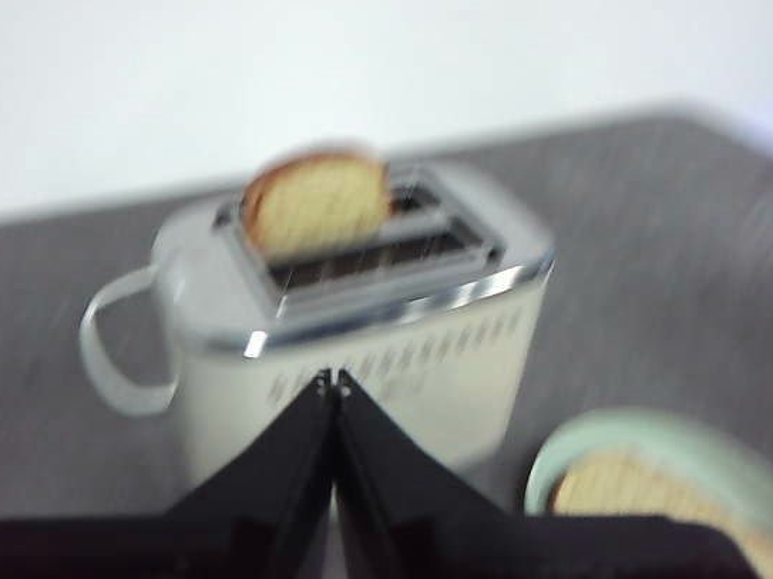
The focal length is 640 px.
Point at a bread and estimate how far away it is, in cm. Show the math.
Position in the image: (323, 199)
Edge pixels: (242, 217), (388, 186)
Size in pixels = sqrt((388 - 242)**2 + (217 - 186)**2) = 149 px
Actual size ~ 10.5 cm
Distance = focal length * actual size / size in pixels = 640 * 10.5 / 149 = 45.1 cm
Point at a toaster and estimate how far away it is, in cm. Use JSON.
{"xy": [424, 309], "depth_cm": 37.4}
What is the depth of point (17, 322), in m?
0.62
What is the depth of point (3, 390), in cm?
54.7
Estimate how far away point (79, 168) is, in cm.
77.8
